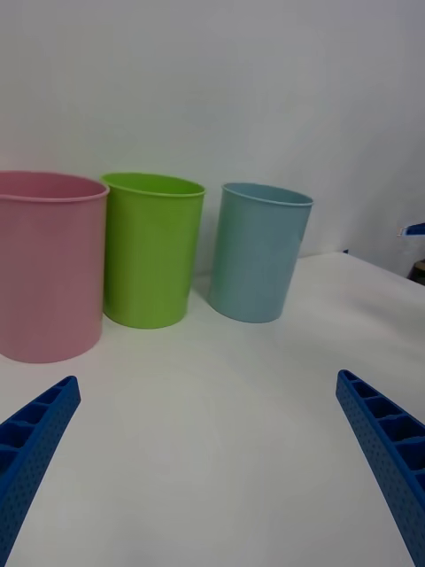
What is the length of the light blue bin at pixel (258, 252) at its widest or tallest, whichever is longer? [cm]
Answer: 25.4 centimetres
For the light blue bin at pixel (258, 252), is its width over 19 centimetres?
Answer: no
Any idea how far the light blue bin at pixel (258, 252) is from the lime green bin at pixel (150, 248)? [cm]
Answer: 17.1 centimetres
Order the pink bin at pixel (44, 266) and the lime green bin at pixel (150, 248) by distance to the camera: which is closest?
Answer: the pink bin
